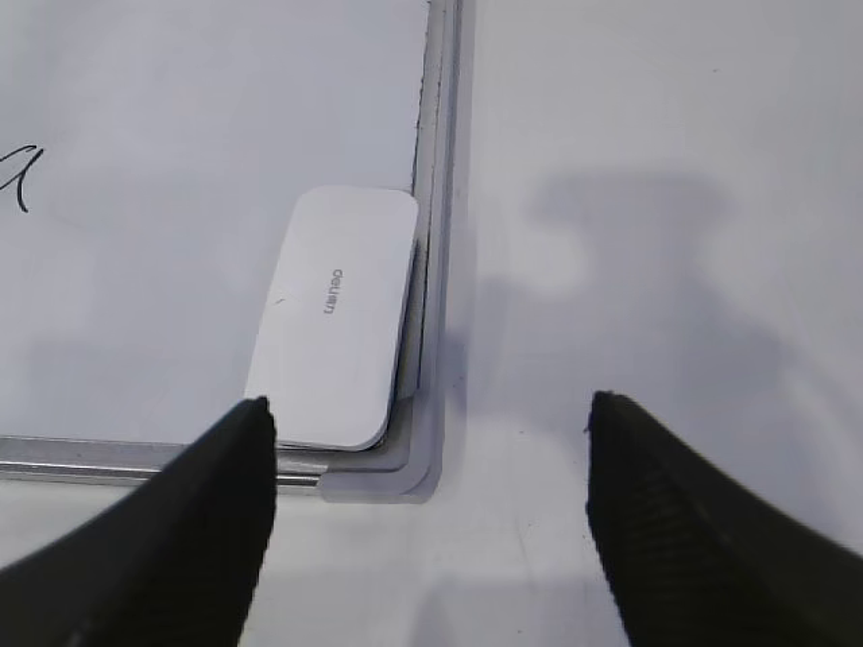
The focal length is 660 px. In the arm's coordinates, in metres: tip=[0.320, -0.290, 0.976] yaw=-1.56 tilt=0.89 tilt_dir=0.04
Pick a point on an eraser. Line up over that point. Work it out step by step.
Eraser: at (339, 314)
Where the gripper would land: (436, 544)
Error right in the image: about -0.040 m
Error up in the image: about 0.090 m
Image right, in the arm's axes = (cos(yaw), sin(yaw)) = (cos(-1.56), sin(-1.56)) = (0.011, -1.000)
Image up, in the arm's axes = (-sin(yaw), cos(yaw)) = (1.000, 0.011)
Move = error right * image right + error up * image up = -0.040 * (0.011, -1.000) + 0.090 * (1.000, 0.011) = (0.090, 0.041) m
Target = tip + move = (0.320, -0.290) + (0.090, 0.041) = (0.410, -0.249) m
Distance to move = sqrt(0.090^2 + 0.041^2) = 0.099 m
Lined up before moving (within 0.02 m)? 0.099 >= 0.02, so no
